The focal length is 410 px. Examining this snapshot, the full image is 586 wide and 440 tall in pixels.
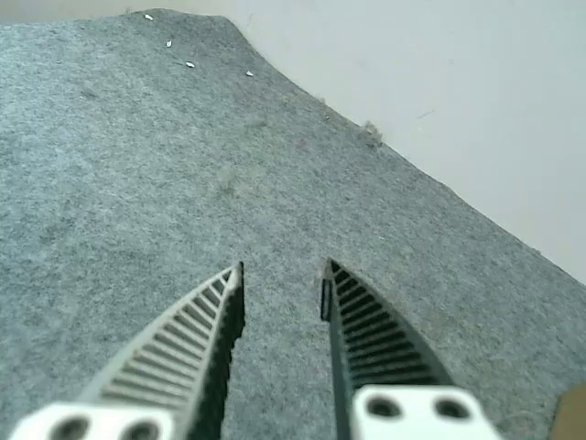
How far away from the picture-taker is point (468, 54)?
0.385 m

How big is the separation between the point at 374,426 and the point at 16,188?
0.861 ft

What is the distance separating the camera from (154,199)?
0.287m

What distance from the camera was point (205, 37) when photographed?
48.3cm

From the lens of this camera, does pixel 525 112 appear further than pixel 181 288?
Yes

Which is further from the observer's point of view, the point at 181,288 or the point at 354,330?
the point at 181,288

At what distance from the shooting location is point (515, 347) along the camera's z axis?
311 millimetres

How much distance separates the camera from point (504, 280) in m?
0.366

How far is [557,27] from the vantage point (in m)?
0.340

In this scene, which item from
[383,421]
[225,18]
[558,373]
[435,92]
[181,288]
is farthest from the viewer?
[225,18]

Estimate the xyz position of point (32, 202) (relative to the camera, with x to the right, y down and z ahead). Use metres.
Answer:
(-0.156, -0.012, 0.250)

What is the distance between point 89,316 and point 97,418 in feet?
0.528

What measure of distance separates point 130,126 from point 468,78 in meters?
0.308

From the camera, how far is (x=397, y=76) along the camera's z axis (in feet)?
1.406

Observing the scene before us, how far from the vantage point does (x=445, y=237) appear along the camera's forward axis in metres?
0.380

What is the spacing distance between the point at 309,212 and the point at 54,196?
180mm

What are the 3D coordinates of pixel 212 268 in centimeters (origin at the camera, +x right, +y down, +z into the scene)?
(-5.0, 2.9, 26.3)

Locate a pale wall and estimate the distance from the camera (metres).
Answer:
[439, 82], 0.408 metres
